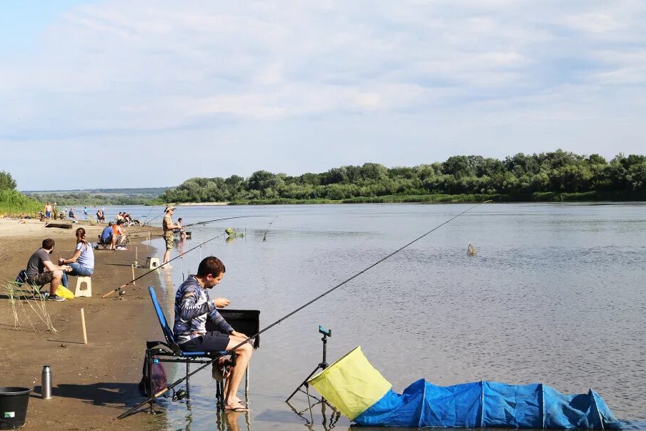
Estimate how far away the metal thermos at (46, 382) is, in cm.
821.1
